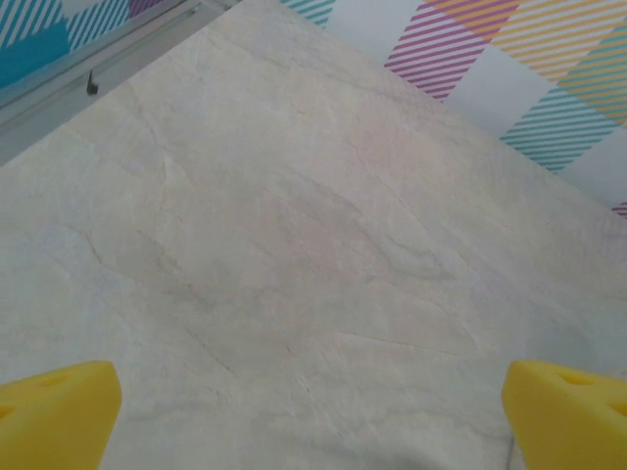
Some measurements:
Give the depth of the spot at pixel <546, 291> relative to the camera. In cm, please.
36.4 centimeters
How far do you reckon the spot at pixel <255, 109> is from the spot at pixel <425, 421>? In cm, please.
29.1 centimeters
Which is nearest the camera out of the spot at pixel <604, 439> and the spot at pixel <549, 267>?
the spot at pixel <604, 439>
